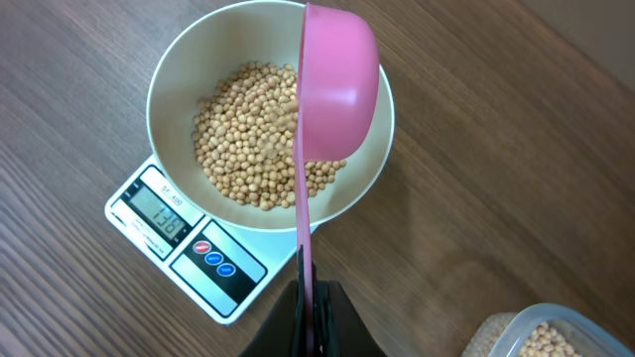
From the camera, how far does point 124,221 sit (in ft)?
0.906

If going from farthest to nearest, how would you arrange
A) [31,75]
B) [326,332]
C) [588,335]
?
[31,75], [588,335], [326,332]

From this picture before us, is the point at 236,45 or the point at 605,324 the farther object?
the point at 605,324

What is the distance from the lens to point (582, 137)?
0.356 metres

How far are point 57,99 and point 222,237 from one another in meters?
0.212

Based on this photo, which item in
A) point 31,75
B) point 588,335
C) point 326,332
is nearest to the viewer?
point 326,332

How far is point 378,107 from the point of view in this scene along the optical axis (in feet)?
0.790

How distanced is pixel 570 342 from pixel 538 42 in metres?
0.321

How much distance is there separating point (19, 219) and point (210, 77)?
21.4 centimetres

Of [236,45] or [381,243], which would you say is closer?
[236,45]

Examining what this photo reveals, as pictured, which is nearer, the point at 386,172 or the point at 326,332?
the point at 326,332

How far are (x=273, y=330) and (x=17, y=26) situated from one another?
419 millimetres

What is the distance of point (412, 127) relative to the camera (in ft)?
1.106

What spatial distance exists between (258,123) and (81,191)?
0.590ft

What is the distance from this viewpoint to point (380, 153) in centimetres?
22.7

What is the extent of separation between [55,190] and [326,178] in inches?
9.72

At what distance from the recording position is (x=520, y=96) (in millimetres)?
358

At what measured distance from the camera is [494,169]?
1.108 feet

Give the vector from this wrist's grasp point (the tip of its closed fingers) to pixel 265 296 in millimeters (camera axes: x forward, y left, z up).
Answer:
(195, 44, -72)

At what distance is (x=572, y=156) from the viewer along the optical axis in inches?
13.80

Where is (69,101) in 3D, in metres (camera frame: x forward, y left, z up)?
(0.306, 0.235, 0.074)

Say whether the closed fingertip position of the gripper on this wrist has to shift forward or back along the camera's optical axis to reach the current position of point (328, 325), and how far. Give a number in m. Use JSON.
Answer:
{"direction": "back", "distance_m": 0.026}

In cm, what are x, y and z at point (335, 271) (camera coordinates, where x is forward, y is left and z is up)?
(30.1, -2.0, -8.7)

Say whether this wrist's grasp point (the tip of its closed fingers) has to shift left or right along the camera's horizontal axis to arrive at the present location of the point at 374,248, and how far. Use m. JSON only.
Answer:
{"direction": "right", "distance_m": 0.058}

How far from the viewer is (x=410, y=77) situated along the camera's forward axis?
0.348 metres

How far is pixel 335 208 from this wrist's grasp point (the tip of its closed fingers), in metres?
0.125

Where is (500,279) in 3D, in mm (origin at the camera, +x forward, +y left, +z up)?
(316, -185, -100)
